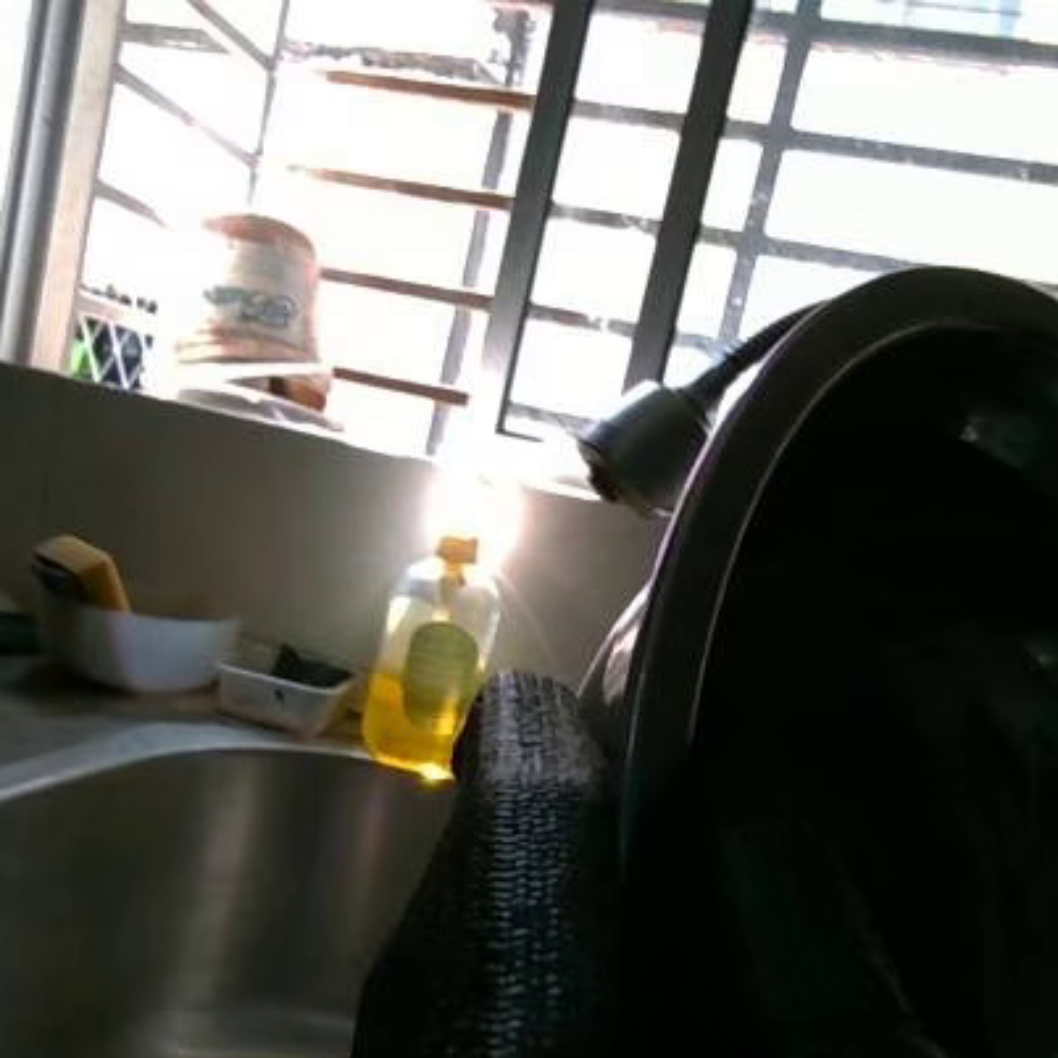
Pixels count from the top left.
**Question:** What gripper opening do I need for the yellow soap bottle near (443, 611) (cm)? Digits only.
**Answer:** 6.8

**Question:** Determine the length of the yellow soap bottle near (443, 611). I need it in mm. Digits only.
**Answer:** 148

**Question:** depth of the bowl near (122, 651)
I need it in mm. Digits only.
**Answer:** 658

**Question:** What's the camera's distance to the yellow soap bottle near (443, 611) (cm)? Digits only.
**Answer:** 66.0

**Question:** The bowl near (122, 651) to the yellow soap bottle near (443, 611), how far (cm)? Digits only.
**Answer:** 20.0

